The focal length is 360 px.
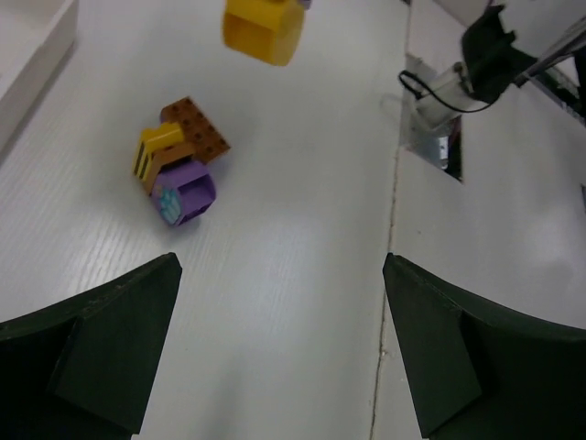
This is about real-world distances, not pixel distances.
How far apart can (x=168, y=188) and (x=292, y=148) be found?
17.6cm

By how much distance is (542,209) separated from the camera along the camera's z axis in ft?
2.12

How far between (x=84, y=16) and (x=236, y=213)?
0.784 feet

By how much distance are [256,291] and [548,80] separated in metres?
0.95

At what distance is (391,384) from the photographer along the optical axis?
1.209ft

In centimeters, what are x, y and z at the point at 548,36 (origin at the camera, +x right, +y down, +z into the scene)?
(28.4, -20.8, 40.2)

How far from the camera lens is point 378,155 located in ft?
1.58

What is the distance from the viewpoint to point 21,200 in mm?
268

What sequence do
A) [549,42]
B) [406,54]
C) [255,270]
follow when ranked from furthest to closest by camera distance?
[406,54], [549,42], [255,270]

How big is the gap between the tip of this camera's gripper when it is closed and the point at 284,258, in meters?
0.21

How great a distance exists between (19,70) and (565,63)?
3.998 ft

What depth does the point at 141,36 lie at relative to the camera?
365 mm

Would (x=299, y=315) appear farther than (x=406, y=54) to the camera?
No

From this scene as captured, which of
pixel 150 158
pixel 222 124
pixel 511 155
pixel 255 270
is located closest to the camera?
pixel 150 158

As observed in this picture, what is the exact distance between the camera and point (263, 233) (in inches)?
14.09

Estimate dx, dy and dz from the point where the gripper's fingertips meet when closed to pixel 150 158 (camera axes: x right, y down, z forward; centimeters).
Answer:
(-10.6, -6.6, 12.7)

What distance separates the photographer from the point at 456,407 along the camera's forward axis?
0.09 metres

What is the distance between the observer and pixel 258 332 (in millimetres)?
323

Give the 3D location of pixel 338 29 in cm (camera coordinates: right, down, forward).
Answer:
(6.2, -28.3, 53.0)

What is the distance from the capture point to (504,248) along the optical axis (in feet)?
1.80

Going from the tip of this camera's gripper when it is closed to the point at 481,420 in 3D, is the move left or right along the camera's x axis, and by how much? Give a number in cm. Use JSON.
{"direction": "right", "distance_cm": 4.6}

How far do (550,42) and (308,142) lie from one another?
0.30 metres

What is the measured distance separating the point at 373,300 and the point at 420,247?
0.359 feet

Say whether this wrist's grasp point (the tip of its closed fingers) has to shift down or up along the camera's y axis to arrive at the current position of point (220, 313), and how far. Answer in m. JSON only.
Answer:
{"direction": "down", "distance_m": 0.063}

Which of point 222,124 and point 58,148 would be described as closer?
point 58,148

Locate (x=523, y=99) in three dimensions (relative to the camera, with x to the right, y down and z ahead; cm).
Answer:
(49.0, -26.1, 76.8)

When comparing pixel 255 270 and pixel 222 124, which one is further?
pixel 222 124
